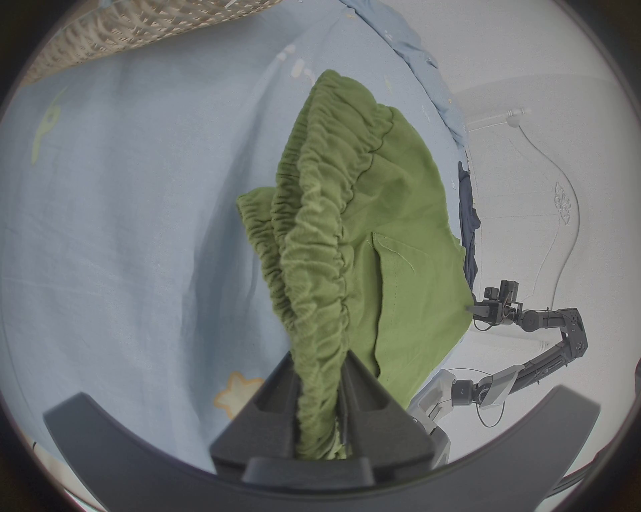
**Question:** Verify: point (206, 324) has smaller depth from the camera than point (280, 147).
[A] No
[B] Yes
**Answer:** [B] Yes

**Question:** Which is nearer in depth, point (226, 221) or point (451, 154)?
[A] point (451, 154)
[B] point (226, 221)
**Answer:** [B] point (226, 221)

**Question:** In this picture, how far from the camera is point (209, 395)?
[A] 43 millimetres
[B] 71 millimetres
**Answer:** [B] 71 millimetres

